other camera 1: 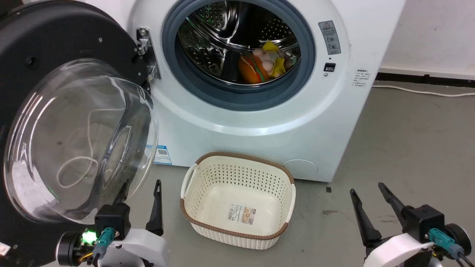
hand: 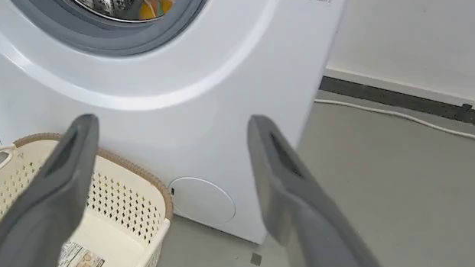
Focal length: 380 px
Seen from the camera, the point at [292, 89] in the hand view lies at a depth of 444 mm.
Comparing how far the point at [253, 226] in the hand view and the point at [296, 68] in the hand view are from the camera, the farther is the point at [253, 226] in the hand view.
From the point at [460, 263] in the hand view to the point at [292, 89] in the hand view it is 508 mm.
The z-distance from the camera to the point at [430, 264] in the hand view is 719 mm.
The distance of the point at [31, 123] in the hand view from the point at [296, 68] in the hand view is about 468 mm.
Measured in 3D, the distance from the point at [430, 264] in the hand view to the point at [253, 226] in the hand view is 320 mm.
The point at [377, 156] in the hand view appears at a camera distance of 905 mm.
